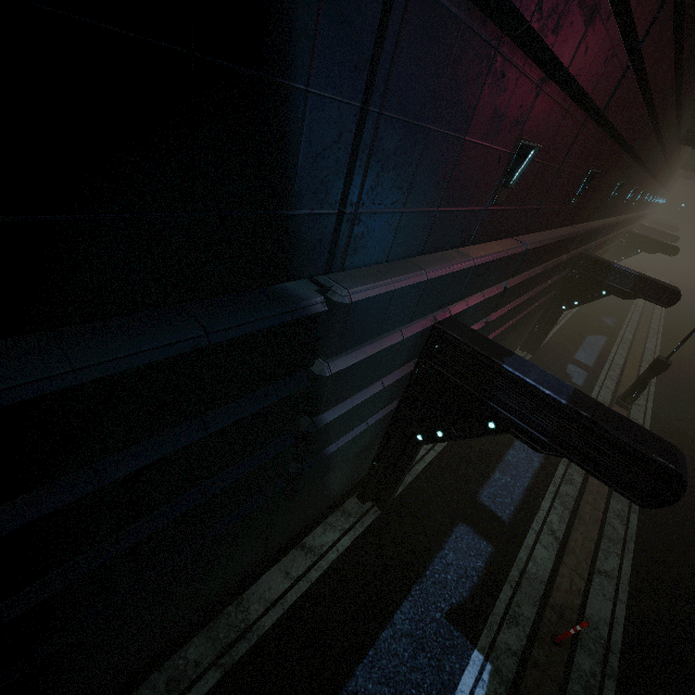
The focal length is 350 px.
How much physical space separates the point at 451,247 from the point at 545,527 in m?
8.02

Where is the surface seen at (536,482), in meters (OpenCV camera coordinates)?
(5.48, 3.91, 10.05)

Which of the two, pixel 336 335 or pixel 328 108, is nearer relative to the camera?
pixel 328 108

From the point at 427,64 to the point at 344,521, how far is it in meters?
7.91

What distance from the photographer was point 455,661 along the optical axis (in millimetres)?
6145

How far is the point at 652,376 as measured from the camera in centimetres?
1359

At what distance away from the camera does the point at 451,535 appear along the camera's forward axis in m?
8.06

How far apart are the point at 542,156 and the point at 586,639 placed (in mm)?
9220

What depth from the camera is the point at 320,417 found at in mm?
4582

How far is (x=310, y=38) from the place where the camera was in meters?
1.99

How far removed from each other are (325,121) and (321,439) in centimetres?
374

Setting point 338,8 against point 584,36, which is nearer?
point 338,8

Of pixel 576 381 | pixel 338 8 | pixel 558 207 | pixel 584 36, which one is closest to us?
pixel 338 8

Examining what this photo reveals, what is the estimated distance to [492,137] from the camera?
4141 millimetres

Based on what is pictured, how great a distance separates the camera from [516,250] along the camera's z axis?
6.96 meters

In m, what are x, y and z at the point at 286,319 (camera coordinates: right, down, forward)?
(-0.51, -0.23, 2.87)

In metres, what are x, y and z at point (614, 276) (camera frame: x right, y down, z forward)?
(10.36, -2.76, 13.50)

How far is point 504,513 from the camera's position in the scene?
893 cm

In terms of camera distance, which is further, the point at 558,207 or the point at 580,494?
the point at 580,494

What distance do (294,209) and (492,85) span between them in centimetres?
269

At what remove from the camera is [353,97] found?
241 cm

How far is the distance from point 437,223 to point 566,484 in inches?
384

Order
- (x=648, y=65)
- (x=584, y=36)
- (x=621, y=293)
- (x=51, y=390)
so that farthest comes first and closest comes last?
(x=621, y=293) → (x=648, y=65) → (x=584, y=36) → (x=51, y=390)
